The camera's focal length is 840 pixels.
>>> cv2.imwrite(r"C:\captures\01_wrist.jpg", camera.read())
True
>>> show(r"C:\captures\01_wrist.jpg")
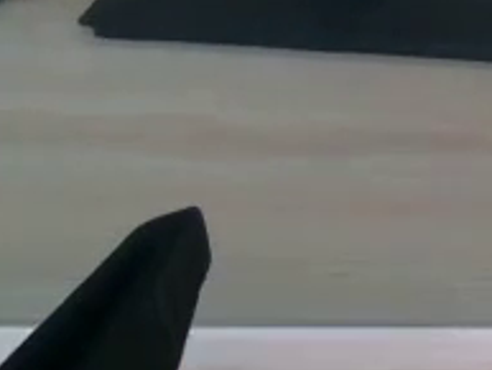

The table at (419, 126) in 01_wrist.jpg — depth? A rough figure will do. 0.36 metres
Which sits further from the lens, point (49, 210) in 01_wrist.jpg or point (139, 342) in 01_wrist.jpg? point (49, 210) in 01_wrist.jpg
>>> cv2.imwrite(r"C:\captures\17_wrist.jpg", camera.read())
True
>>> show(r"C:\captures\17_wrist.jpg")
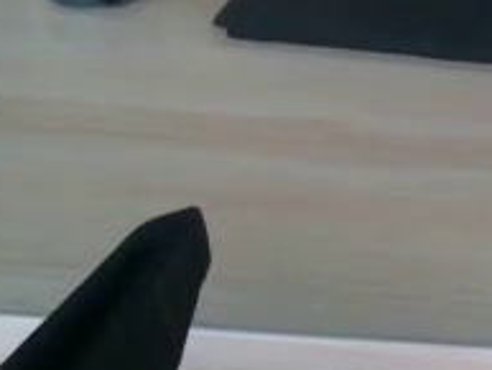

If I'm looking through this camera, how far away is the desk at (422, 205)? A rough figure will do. 0.30 metres
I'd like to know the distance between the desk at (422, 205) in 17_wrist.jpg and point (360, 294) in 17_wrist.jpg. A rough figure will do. 0.06 metres
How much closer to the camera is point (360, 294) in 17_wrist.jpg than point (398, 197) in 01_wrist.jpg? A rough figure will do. 0.05 metres
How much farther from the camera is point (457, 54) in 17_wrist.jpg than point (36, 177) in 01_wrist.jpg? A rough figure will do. 0.07 metres
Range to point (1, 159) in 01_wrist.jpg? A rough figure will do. 0.35 metres
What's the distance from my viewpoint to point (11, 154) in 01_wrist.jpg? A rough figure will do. 0.35 metres
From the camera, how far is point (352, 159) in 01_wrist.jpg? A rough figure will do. 0.34 metres
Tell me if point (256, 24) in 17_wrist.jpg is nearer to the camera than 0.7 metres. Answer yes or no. yes
